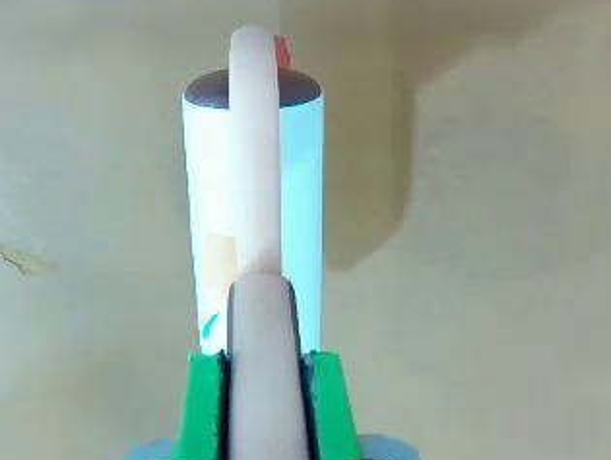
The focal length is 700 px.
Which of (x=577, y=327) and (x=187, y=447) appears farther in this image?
(x=577, y=327)

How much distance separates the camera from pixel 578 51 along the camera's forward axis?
221 millimetres

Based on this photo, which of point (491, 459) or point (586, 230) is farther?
point (491, 459)

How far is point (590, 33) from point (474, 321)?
0.124 meters

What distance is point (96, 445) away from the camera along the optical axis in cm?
40.6

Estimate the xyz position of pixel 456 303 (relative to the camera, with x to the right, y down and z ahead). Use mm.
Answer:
(62, 30, 280)

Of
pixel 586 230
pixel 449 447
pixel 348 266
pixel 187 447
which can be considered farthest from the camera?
pixel 449 447

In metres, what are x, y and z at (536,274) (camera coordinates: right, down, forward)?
(0.090, 0.017, 0.263)

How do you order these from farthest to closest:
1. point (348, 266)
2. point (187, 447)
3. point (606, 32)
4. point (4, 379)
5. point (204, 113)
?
point (4, 379) → point (348, 266) → point (606, 32) → point (204, 113) → point (187, 447)

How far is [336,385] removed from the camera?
141 mm

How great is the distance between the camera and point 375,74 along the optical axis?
0.816ft

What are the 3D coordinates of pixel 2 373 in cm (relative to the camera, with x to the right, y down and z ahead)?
(-19.0, 9.0, 40.6)

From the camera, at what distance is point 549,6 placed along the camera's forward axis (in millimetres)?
217

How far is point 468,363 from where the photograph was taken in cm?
29.1

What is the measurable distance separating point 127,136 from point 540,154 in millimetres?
171

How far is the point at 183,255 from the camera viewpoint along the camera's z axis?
31.3 centimetres

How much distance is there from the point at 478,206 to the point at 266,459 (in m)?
0.163

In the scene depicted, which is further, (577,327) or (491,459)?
(491,459)

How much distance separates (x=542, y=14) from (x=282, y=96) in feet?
0.349

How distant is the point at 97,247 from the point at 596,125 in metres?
0.231

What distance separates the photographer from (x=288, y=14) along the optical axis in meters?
0.248

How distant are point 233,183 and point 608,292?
0.168 metres

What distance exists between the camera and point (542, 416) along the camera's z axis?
291 mm
